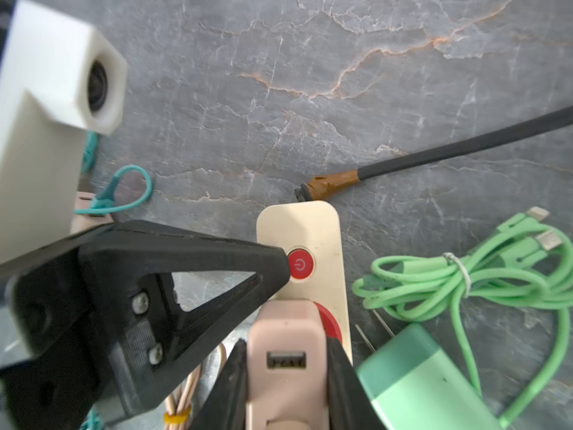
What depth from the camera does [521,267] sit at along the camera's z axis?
103 millimetres

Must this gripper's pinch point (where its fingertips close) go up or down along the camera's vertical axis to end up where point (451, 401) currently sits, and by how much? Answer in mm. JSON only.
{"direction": "down", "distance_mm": 23}

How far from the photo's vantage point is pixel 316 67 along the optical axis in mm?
170

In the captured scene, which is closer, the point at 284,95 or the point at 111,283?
the point at 111,283

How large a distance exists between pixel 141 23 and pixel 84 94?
22.4cm

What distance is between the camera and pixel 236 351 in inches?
3.30

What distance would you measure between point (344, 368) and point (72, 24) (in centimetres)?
13.3

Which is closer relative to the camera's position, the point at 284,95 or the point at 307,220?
the point at 307,220

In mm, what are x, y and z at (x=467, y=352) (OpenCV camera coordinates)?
(87, 62, 117)

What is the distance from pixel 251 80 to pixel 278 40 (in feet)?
0.11

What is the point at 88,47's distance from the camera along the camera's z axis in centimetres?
7.8

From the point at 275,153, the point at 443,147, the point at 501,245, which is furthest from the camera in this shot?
the point at 275,153

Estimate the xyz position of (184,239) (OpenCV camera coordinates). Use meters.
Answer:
(-0.044, 0.010, 0.103)

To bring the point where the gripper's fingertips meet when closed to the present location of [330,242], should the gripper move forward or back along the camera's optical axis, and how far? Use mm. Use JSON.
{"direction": "forward", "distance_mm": 31}

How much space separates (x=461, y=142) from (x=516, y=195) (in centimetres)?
3.7

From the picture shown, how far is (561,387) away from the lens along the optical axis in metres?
0.11

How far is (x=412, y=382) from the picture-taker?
0.11 metres

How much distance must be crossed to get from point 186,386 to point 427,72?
0.822 ft

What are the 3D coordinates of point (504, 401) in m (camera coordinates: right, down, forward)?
(0.107, 0.085, 0.119)

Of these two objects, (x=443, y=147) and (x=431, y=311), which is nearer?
(x=431, y=311)

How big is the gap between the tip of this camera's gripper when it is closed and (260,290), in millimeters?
28

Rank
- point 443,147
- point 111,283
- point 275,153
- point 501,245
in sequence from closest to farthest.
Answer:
1. point 111,283
2. point 501,245
3. point 443,147
4. point 275,153

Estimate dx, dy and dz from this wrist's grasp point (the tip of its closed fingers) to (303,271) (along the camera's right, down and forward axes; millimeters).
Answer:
(8, -23, 31)

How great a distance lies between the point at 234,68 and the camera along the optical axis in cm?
19.4

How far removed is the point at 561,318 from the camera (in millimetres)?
113

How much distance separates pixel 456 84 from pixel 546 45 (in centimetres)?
4.2

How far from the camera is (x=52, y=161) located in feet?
0.30
